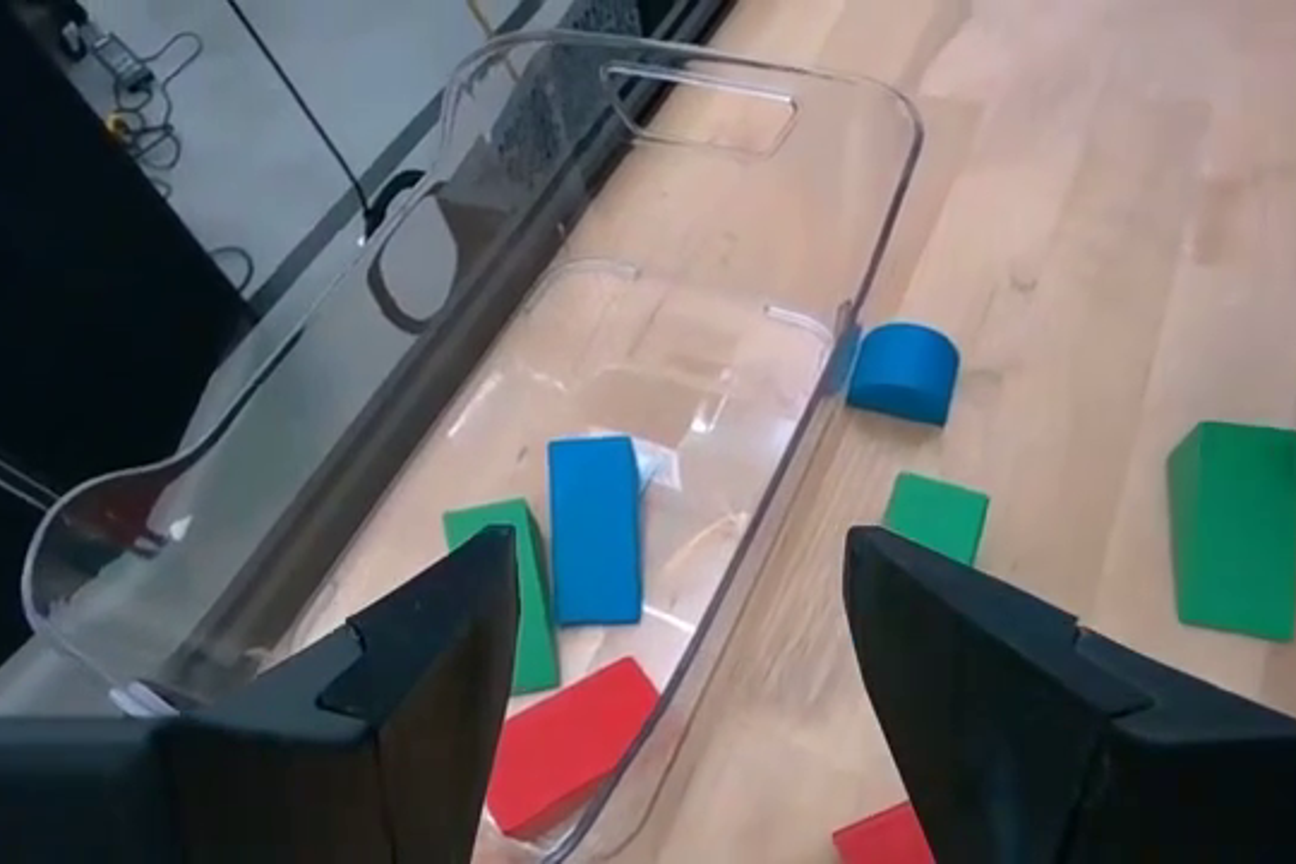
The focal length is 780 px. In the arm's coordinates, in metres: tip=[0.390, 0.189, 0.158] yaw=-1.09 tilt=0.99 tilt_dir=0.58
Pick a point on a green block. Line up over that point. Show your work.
Green block: pixel (1239, 464)
Spot straight below the gripper: (723, 803)
Offset right in the picture ~ 0.170 m
Offset up in the picture ~ 0.085 m
Picture right, in the arm's axes = (cos(yaw), sin(yaw)) = (cos(-1.09), sin(-1.09)) = (0.462, -0.887)
Picture up, in the arm's axes = (-sin(yaw), cos(yaw)) = (0.887, 0.462)
Move = offset right * picture right + offset up * picture up = 0.170 * (0.462, -0.887) + 0.085 * (0.887, 0.462) = (0.154, -0.112) m
Target = tip + move = (0.390, 0.189) + (0.154, -0.112) = (0.544, 0.077) m
Distance to move = sqrt(0.154**2 + (-0.112)**2) = 0.190 m
Already lined up (within 0.02 m)? 0.190 >= 0.02, so no
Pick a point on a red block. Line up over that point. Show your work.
Red block: pixel (567, 740)
Spot straight below the gripper: (723, 803)
Offset right in the picture ~ -0.047 m
Offset up in the picture ~ 0.018 m
Picture right, in the arm's axes = (cos(yaw), sin(yaw)) = (cos(-1.09), sin(-1.09)) = (0.462, -0.887)
Picture up, in the arm's axes = (-sin(yaw), cos(yaw)) = (0.887, 0.462)
Move = offset right * picture right + offset up * picture up = -0.047 * (0.462, -0.887) + 0.018 * (0.887, 0.462) = (-0.006, 0.050) m
Target = tip + move = (0.390, 0.189) + (-0.006, 0.050) = (0.384, 0.239) m
Distance to move = sqrt((-0.006)**2 + 0.050**2) = 0.050 m
Already lined up (within 0.02 m)? 0.050 >= 0.02, so no
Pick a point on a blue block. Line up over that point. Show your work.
Blue block: pixel (594, 476)
Spot straight below the gripper: (723, 803)
Offset right in the picture ~ -0.036 m
Offset up in the picture ~ 0.102 m
Picture right, in the arm's axes = (cos(yaw), sin(yaw)) = (cos(-1.09), sin(-1.09)) = (0.462, -0.887)
Picture up, in the arm's axes = (-sin(yaw), cos(yaw)) = (0.887, 0.462)
Move = offset right * picture right + offset up * picture up = -0.036 * (0.462, -0.887) + 0.102 * (0.887, 0.462) = (0.074, 0.079) m
Target = tip + move = (0.390, 0.189) + (0.074, 0.079) = (0.464, 0.268) m
Distance to move = sqrt(0.074**2 + 0.079**2) = 0.108 m
Already lined up (within 0.02 m)? 0.108 >= 0.02, so no
